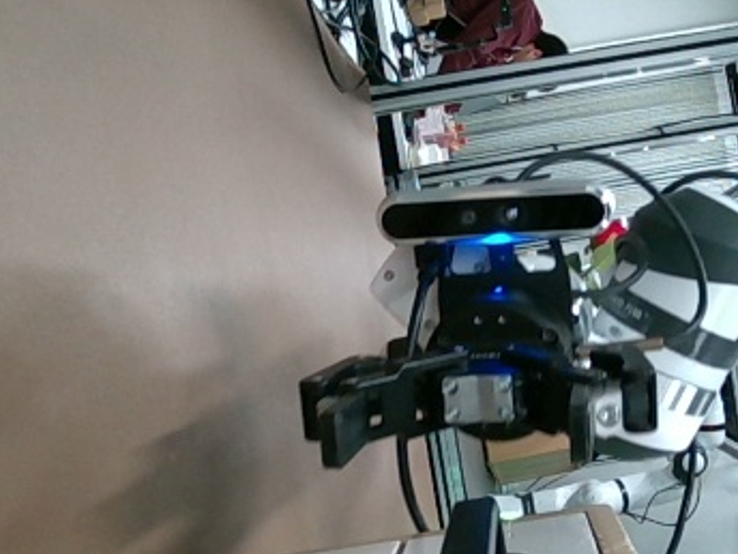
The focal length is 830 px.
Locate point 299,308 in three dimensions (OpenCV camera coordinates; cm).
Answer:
(-5.9, 2.8, 74.7)

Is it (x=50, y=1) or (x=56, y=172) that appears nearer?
(x=56, y=172)

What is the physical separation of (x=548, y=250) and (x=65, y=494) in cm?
25.1

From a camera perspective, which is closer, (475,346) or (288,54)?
(475,346)

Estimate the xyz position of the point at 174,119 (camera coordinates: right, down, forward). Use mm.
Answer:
(-116, -95, 537)

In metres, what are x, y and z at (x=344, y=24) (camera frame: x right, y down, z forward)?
(-0.033, -0.384, 1.319)

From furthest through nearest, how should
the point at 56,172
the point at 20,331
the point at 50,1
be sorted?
the point at 50,1 → the point at 56,172 → the point at 20,331

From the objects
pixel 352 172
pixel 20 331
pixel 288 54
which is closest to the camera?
pixel 20 331

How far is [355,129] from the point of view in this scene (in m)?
1.282

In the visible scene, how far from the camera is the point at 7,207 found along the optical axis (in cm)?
34.2

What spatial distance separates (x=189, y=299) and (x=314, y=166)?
1.449 feet

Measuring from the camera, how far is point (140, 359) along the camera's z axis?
1.395 ft

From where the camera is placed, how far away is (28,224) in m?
0.354

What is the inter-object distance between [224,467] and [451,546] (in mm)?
328

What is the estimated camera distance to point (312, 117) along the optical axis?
0.957 meters

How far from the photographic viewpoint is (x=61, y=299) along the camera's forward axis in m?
0.366

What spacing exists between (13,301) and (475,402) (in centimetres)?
20.2

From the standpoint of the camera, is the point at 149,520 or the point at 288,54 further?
the point at 288,54

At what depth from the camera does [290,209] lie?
786 mm

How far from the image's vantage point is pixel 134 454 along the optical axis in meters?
0.400

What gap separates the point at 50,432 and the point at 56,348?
35mm

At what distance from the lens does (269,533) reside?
21.95 inches

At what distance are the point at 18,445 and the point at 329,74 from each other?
0.880 m
